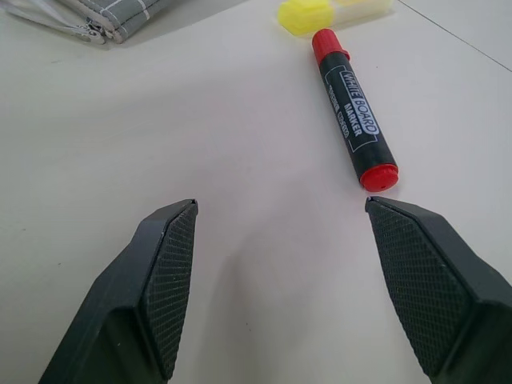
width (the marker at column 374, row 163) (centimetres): 1.8
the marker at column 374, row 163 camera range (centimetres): 14.5
